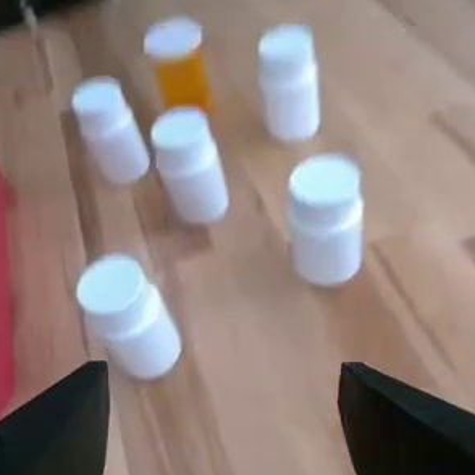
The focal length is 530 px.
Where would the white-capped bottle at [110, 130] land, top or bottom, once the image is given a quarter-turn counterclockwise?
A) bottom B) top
A
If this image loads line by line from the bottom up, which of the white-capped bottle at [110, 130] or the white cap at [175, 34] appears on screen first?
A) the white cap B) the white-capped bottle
B
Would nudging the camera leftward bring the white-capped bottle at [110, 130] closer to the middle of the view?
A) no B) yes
B
